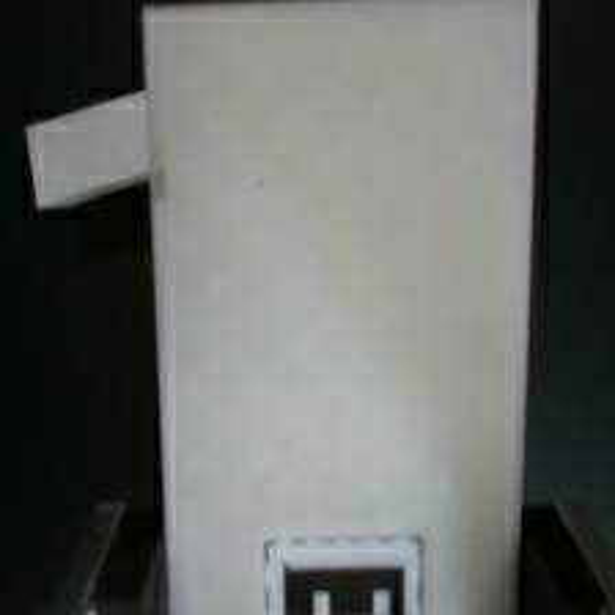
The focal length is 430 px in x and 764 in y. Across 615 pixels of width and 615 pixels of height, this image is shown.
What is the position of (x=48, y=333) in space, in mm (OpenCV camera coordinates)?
(-140, 9, 231)

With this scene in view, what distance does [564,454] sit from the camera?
0.252 meters

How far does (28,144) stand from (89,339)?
0.064m

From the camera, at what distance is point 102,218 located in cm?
22.8

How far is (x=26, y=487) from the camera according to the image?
237mm

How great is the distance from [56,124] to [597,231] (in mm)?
279

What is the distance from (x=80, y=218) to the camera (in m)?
0.227

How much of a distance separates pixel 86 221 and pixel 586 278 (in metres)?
0.273

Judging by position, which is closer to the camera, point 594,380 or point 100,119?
point 100,119

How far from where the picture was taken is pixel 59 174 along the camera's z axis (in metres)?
0.197

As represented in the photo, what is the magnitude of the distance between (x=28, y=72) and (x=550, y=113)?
0.273m

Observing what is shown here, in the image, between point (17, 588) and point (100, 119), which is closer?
point (100, 119)

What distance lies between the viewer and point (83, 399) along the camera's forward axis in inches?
9.23

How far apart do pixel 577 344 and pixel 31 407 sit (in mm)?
303

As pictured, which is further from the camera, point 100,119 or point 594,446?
point 594,446

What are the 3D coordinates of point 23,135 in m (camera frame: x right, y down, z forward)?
(-0.148, -0.048, 0.222)

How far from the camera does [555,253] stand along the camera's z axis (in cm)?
24.3

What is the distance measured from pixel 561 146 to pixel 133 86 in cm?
22.9

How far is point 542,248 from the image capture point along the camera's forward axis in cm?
24.2

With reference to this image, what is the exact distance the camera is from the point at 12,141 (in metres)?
0.222

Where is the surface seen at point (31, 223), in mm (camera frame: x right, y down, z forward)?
(-145, -23, 226)
